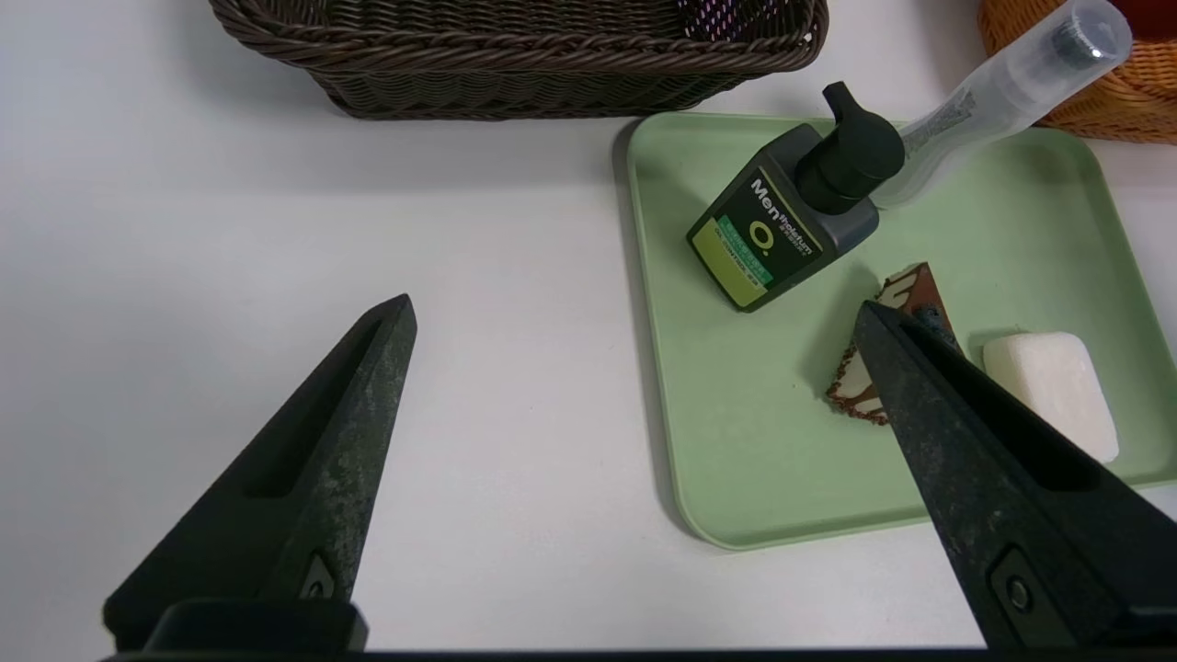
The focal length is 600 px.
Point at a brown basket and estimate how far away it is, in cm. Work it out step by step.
Position in the image: (516, 55)
Opposite edges: (278, 60), (813, 60)
Apparent span = 813 - 278 = 535 px
Real span ≈ 25.6 cm
Distance = focal length × real span / apparent span = 600 × 25.6 / 535 = 28.7 cm
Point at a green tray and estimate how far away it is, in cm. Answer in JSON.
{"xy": [773, 477], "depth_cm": 33.8}
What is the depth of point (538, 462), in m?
0.314
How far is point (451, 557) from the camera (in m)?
0.291
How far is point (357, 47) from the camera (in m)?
0.250
